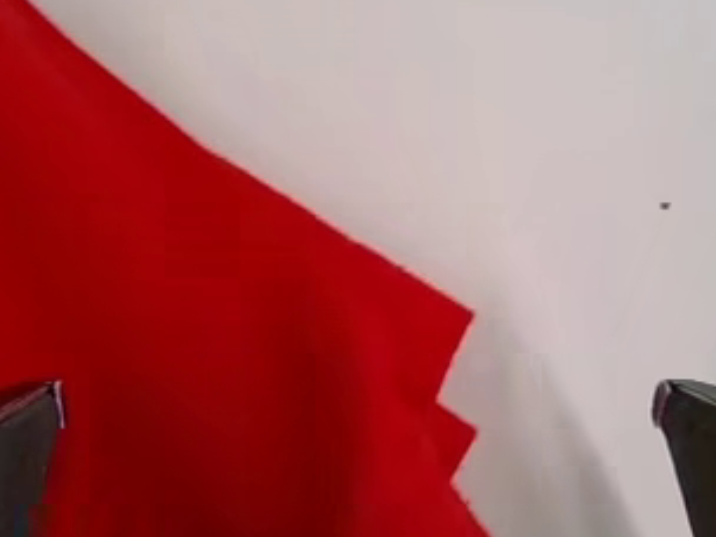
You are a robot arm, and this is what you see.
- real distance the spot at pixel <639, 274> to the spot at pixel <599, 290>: 0.6 centimetres
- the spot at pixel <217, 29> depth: 14.1 centimetres
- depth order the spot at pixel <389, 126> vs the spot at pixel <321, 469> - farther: the spot at pixel <389, 126>
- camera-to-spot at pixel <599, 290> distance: 12.6 centimetres
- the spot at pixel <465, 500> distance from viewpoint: 11.2 centimetres
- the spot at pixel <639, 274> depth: 12.7 centimetres
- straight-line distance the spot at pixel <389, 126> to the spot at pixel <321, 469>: 5.1 centimetres
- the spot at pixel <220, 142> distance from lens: 13.1 centimetres
